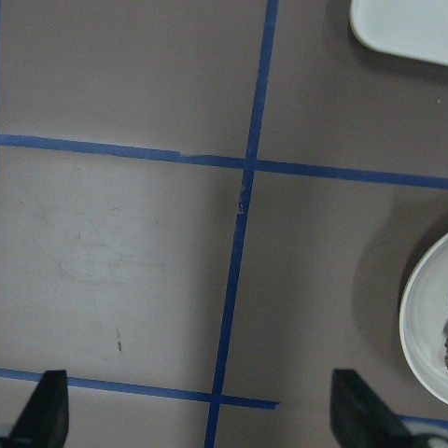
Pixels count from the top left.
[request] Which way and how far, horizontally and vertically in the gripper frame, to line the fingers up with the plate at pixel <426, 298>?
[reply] right by 23.1 cm and down by 3.7 cm
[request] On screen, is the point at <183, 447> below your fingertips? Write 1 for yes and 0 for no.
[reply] 1
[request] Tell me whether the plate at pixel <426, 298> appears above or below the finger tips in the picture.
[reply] above
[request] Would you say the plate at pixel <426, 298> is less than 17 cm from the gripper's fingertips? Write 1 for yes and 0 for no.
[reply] 0
